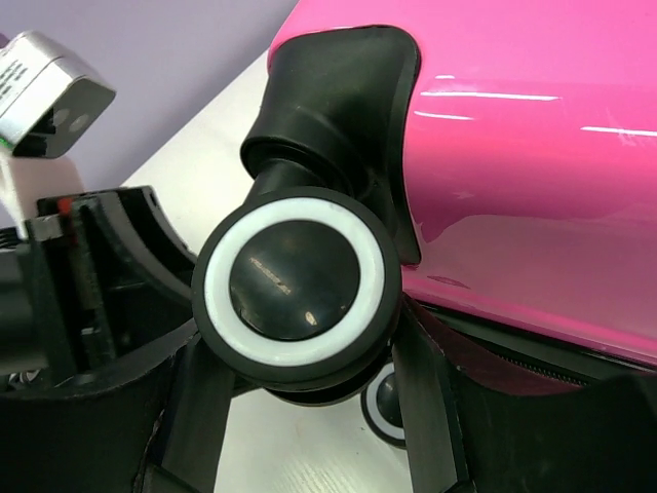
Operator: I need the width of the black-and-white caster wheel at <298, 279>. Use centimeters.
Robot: Maybe 5.3 centimeters.
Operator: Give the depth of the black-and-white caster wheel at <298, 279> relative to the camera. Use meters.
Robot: About 0.096 meters from the camera.
